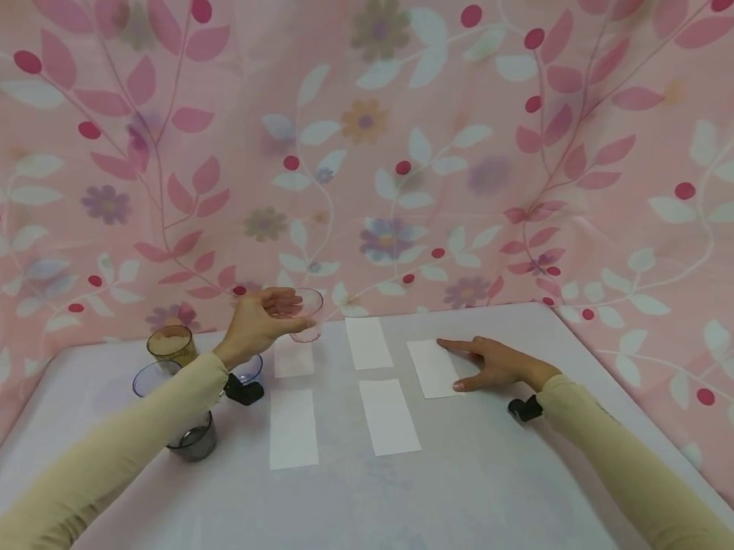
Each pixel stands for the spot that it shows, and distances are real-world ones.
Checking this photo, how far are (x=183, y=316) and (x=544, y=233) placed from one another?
0.707 meters

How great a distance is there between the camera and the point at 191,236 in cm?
52.9

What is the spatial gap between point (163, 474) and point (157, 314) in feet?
0.987

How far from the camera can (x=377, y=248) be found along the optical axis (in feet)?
2.125

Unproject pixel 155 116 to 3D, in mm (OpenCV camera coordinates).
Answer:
(-269, -224, 431)

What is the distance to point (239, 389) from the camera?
1.499 ft

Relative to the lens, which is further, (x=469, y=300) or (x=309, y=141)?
(x=469, y=300)

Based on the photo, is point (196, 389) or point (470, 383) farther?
point (470, 383)

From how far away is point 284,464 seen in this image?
0.499 m

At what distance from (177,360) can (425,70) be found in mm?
629

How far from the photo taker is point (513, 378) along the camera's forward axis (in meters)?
0.560

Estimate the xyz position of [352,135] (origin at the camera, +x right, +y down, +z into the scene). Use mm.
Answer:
(-22, -226, 520)

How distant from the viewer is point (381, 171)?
1.842 feet

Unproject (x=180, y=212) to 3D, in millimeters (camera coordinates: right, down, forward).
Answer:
(-265, -99, 485)

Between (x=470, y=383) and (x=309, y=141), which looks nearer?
(x=309, y=141)

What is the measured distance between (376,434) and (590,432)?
0.276 m

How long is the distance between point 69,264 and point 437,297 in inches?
26.23

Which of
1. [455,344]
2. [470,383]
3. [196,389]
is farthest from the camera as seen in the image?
[455,344]

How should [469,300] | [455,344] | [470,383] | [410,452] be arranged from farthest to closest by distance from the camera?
[469,300] → [455,344] → [470,383] → [410,452]

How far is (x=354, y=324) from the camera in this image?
731mm

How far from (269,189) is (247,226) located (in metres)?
0.077

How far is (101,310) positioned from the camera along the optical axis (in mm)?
599

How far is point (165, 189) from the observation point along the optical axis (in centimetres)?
46.8
